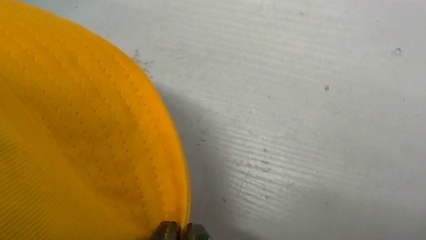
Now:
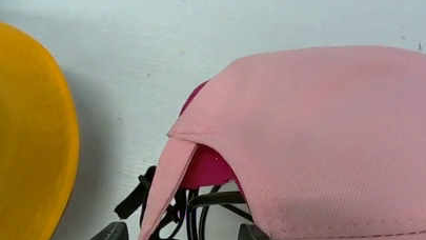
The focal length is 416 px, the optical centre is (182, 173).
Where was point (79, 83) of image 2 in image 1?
[201, 91]
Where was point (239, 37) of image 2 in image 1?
out of view
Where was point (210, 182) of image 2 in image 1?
moved
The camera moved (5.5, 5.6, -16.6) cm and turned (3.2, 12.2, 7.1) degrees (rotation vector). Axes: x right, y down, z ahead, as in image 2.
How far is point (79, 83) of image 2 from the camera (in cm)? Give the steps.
Same point in image 1: (201, 91)
Lens distortion: small
Without the rotation = (201, 91) rotated by (-3.2, -12.2, -7.1) degrees = (103, 118)
Disparity in y = 118 − 83 = 35 px
Pixels from centre = 118 − 173 = -55 px
Depth = (focal length × move down − pixels from centre × move ahead) / disparity = (416 × 5.6 − (-55) × (-16.6)) / 35 = (2329.6 − 913) / 35 = 1416.6 / 35 = 40.5 cm
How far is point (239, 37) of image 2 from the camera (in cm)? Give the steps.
Same point in image 1: out of view, so can't triangulate
Estimated depth ≈ 40.0 cm
